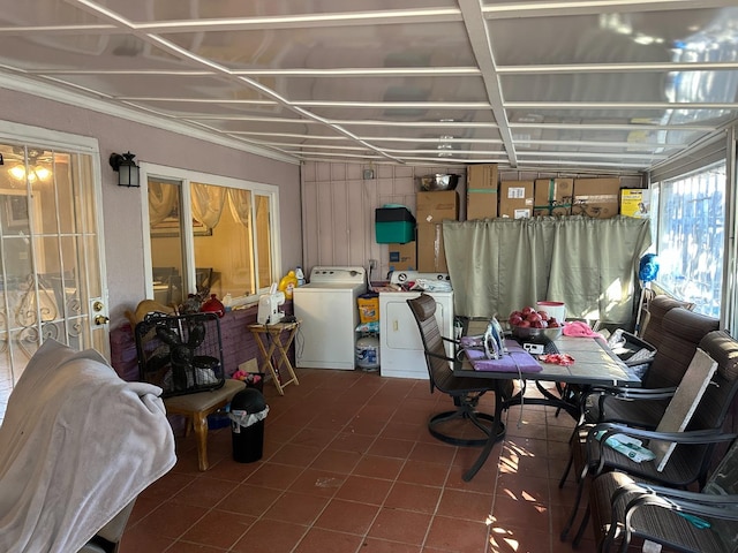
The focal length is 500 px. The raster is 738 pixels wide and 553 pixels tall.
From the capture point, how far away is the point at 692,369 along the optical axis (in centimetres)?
249

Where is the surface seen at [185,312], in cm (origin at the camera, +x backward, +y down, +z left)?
(-390, 29, 145)

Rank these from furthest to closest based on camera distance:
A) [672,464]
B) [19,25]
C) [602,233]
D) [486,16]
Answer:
[602,233]
[672,464]
[19,25]
[486,16]

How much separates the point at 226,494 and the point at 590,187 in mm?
4362

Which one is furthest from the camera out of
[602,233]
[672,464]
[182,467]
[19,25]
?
[602,233]

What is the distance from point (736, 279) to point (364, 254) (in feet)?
12.8

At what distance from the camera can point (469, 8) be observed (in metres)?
1.46

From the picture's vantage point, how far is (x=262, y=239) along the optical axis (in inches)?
218

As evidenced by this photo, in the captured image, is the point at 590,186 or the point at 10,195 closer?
the point at 10,195

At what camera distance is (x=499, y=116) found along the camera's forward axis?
2854 millimetres

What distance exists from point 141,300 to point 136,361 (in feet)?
1.48

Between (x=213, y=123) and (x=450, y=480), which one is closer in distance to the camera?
(x=450, y=480)

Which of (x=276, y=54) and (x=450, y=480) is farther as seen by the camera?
(x=450, y=480)

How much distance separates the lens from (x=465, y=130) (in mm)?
3348

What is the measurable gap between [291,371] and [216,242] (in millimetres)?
1475

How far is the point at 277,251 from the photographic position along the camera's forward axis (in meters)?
5.68

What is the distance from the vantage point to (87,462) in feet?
5.09

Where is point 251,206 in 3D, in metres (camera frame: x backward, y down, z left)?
(-5.24, -0.74, 1.24)

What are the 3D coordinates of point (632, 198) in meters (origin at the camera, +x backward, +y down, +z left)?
(-4.93, -0.77, -2.62)

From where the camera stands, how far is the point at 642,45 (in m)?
1.66

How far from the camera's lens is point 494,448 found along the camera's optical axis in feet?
11.8

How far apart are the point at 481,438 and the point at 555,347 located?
0.93 m

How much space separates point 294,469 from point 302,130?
2.46 metres
